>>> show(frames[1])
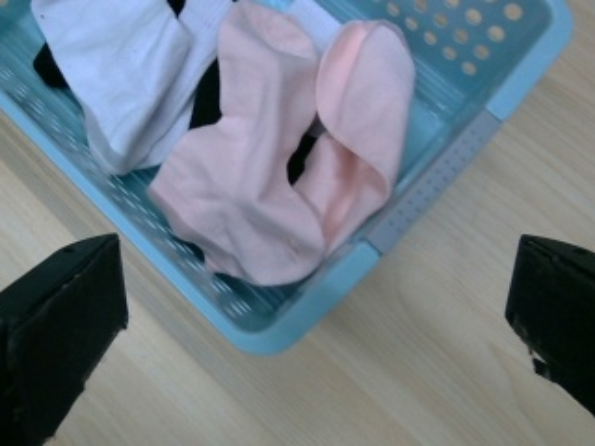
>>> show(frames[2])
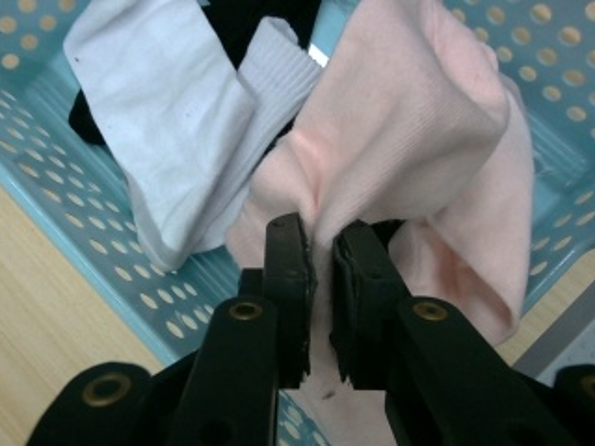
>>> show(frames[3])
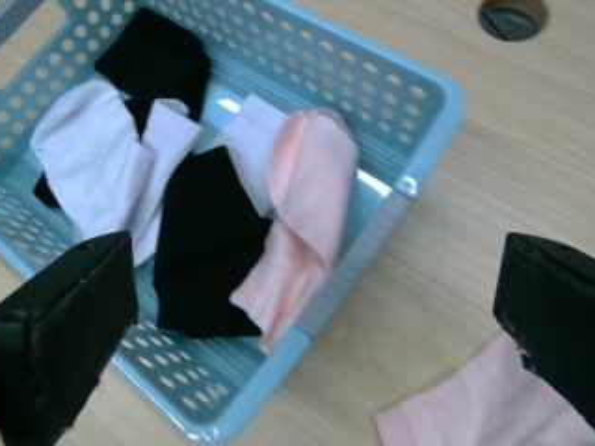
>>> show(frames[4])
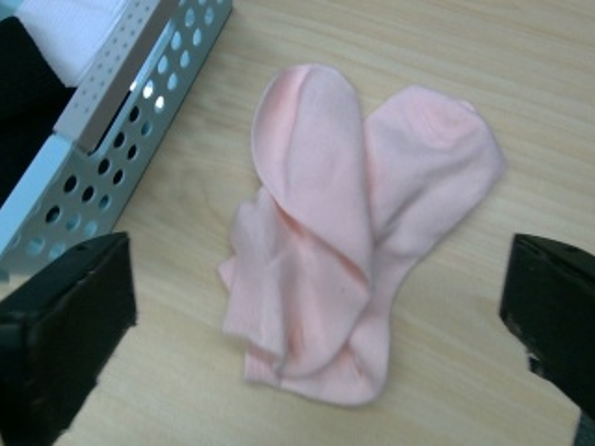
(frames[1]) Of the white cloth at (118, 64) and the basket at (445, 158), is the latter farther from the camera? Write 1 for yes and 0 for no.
0
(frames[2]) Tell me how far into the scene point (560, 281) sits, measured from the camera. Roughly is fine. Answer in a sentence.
It's about 21 centimetres away.
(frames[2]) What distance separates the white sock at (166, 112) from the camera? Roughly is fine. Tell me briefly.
About 20 centimetres from the camera.
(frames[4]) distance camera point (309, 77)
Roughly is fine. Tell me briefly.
24 centimetres.
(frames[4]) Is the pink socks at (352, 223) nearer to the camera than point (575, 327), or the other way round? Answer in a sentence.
Point (575, 327) is in front.
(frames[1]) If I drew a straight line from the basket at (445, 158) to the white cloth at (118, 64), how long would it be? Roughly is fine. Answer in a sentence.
That's roughly 19 centimetres.
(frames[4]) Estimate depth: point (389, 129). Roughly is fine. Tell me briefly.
Looks like 23 centimetres.
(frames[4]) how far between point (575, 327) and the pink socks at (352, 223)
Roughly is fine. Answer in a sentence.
I'd say 15 centimetres.
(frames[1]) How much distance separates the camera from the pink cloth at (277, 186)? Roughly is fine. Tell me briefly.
20 centimetres from the camera.
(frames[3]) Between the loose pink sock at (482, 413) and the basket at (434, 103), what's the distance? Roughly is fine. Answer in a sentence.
The distance is about 18 centimetres.
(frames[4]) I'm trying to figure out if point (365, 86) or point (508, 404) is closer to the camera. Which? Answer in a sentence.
It looks like point (508, 404) is nearer.
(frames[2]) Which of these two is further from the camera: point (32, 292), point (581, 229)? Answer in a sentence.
That's point (32, 292).
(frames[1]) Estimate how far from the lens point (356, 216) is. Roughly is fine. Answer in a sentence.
It's roughly 20 centimetres from the lens.
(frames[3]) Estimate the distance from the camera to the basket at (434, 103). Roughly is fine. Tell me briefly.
Looks like 22 centimetres.
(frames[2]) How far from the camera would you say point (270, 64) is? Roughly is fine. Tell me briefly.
Looks like 19 centimetres.
